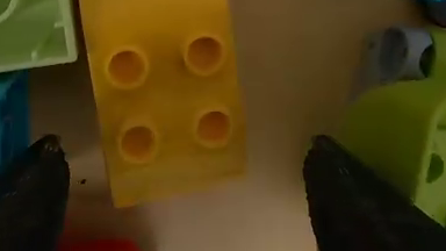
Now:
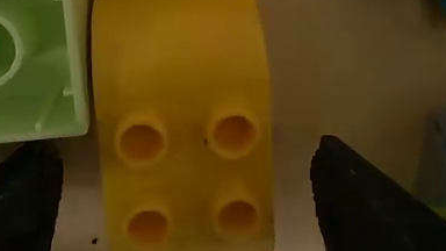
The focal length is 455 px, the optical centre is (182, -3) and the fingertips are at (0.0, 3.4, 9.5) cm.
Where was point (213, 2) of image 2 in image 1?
out of view
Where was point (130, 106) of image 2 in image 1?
[115, 38]
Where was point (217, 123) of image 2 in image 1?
[190, 44]
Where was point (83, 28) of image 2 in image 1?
out of view
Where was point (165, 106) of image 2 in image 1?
[145, 37]
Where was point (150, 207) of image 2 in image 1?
[139, 122]
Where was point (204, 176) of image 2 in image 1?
[182, 93]
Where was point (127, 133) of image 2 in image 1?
[113, 59]
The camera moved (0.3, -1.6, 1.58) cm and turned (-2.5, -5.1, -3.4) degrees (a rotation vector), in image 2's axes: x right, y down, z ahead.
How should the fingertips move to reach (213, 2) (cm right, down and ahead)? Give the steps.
In image 1: out of view, so can't triangulate
Depth ≈ 9.1 cm
Right of the camera = (x - centre x) · depth / focal length = (213 - 182) · 9.1 / 455 = 0.6 cm
Down from the camera = (y - centre y) · depth / focal length = (2 - (-3)) · 9.1 / 455 = 0.1 cm
Offset = (right, down, depth) - fingertips = (0.6, 0.1, 9.1) - (0.0, 3.4, 9.5) = (0.6, -3.3, -0.4) cm
Is that point where the fingertips would close? no
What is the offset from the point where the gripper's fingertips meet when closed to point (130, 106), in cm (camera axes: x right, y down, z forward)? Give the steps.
In image 1: (115, 38)
Lens distortion: small
Without the rotation = (115, 38) rotated by (2.5, 5.1, 3.4) degrees = (154, 15)
Parallax in y = 15 - 106 = -91 px
Pixels from centre = 15 - (-3) = 18 px
Depth = (focal length · move down - pixels from centre · move ahead) / parallax = (455 · (-1.6) - 18 · 1.58) / (-91) = (-728 - 28.44) / (-91) = -756.44 / (-91) = 8.3 cm
Right of the camera = (x - centre x) · depth / focal length = (130 - 182) · 8.3 / 455 = -0.9 cm
Down from the camera = (y - centre y) · depth / focal length = (106 - (-3)) · 8.3 / 455 = 2.0 cm
Offset = (right, down, depth) - fingertips = (-0.9, 2.0, 8.3) - (0.0, 3.4, 9.5) = (-0.9, -1.4, -1.2) cm
Is that point where the fingertips would close? no
